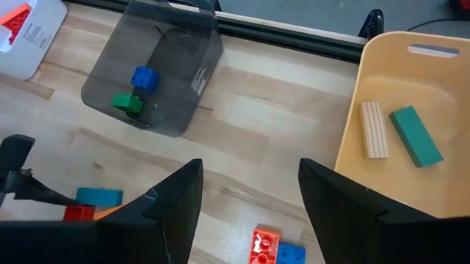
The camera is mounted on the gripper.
Assuming the red block at (78,213) stays put, should the green block at (415,136) be carried down or up in the picture to reach it?
(a) down
(b) up
a
The blue block at (98,197) stays put; if you carried the green block at (415,136) there, would you move it right or left across the image?
(a) right
(b) left
b
State whether the blue block at (98,197) lies to the right or left of the wooden block at (372,120) as seen in the image.
(a) right
(b) left
b
